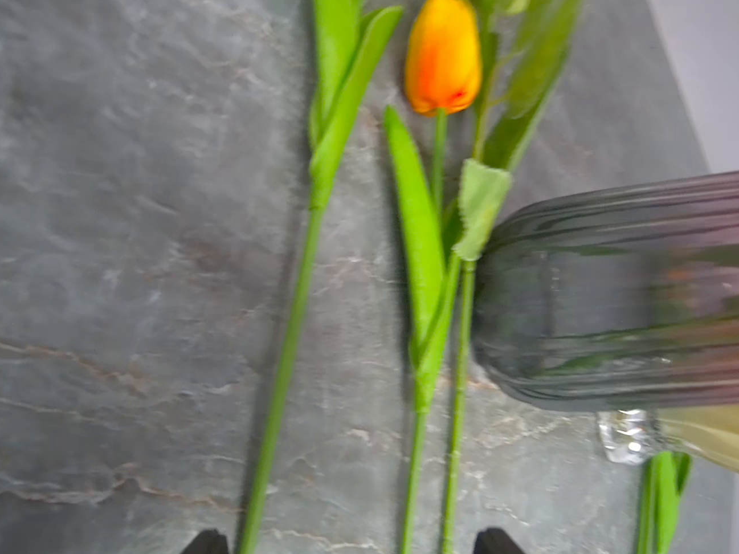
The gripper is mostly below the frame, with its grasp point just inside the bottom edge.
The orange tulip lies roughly 18 cm from the fingertips.
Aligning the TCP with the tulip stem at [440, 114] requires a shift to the right.
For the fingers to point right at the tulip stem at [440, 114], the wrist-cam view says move up.
